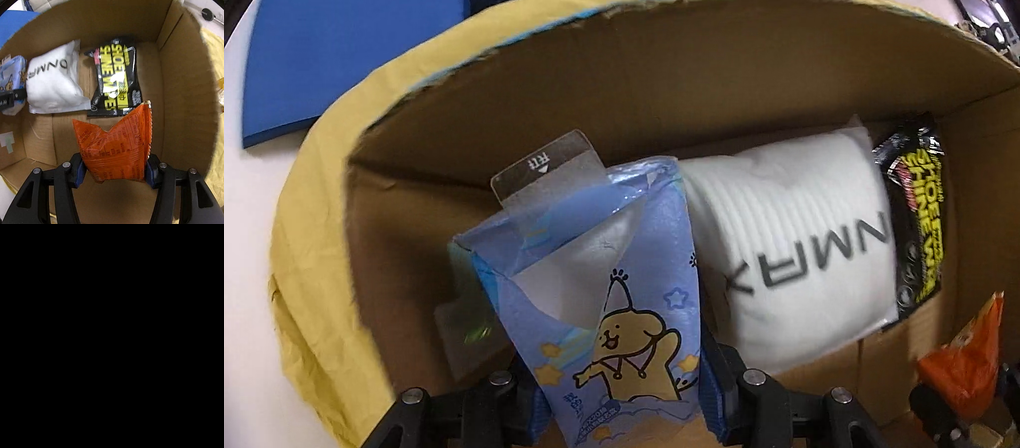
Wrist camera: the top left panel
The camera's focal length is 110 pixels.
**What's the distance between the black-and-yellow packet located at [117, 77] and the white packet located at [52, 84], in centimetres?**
Roughly 8.5 centimetres.

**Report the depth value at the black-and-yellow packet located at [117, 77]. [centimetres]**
Roughly 13.4 centimetres.

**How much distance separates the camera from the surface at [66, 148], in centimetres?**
Roughly 17.7 centimetres.

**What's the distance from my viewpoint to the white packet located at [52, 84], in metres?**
Roughly 0.120 metres.

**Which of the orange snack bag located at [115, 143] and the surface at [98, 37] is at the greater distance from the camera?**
The surface at [98, 37].

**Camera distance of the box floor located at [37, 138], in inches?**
Roughly 7.3 inches.

